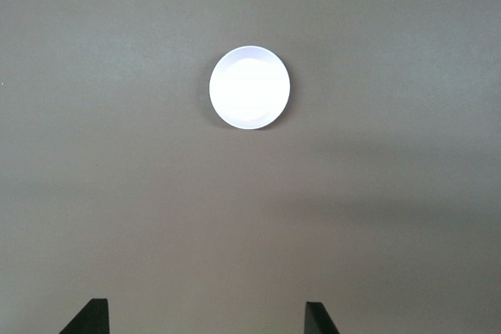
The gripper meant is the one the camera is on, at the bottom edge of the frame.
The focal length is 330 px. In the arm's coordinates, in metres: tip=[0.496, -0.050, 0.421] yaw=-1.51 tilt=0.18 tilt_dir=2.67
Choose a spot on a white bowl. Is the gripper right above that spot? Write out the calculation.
White bowl: pixel (249, 88)
Spot straight below the gripper: (245, 170)
Offset right in the picture: about 0.007 m
Offset up in the picture: about 0.135 m
Picture right, in the arm's axes = (cos(yaw), sin(yaw)) = (cos(-1.51), sin(-1.51)) = (0.061, -0.998)
Picture up, in the arm's axes = (-sin(yaw), cos(yaw)) = (0.998, 0.061)
Move = offset right * picture right + offset up * picture up = 0.007 * (0.061, -0.998) + 0.135 * (0.998, 0.061) = (0.135, 0.001) m
New position = tip + move = (0.496, -0.050) + (0.135, 0.001) = (0.631, -0.049) m
Distance to move = sqrt(0.135^2 + 0.001^2) = 0.135 m
Lined up (within 0.02 m)? 0.135 >= 0.02, so no
